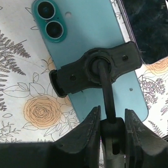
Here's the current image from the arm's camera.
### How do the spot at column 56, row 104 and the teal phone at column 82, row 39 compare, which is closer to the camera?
Between the spot at column 56, row 104 and the teal phone at column 82, row 39, the one more in the foreground is the teal phone at column 82, row 39.

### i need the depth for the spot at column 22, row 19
The picture puts the spot at column 22, row 19 at a depth of 17.9 centimetres.

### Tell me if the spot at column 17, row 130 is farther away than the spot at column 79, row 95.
Yes

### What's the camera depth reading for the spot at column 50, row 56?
The estimated depth of the spot at column 50, row 56 from the camera is 18.6 centimetres.

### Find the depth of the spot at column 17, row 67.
Measured from the camera, the spot at column 17, row 67 is 19.2 centimetres away.

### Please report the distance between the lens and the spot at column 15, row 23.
Measured from the camera, the spot at column 15, row 23 is 18.0 centimetres away.

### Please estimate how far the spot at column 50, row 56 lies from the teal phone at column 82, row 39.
The direct distance between the spot at column 50, row 56 and the teal phone at column 82, row 39 works out to 4.0 centimetres.

